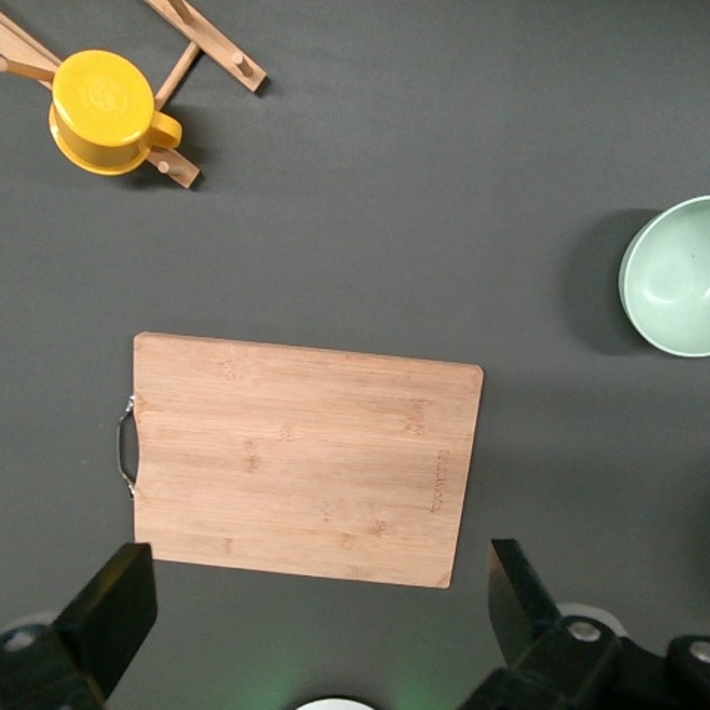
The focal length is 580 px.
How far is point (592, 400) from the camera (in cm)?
56.0
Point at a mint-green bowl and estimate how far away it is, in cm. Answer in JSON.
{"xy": [704, 269], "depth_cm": 51.6}
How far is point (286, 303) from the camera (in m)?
0.544
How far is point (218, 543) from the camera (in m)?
0.595
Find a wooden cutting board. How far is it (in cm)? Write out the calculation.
Location: (290, 459)
Edge pixels: (139, 444), (466, 477)
Size in pixels = √((466 − 139)² + (477 − 444)²) = 329 px
True size ≈ 32.7 cm
Distance = focal length × true size ÷ size in pixels = 580 × 32.7 ÷ 329 = 57.6 cm
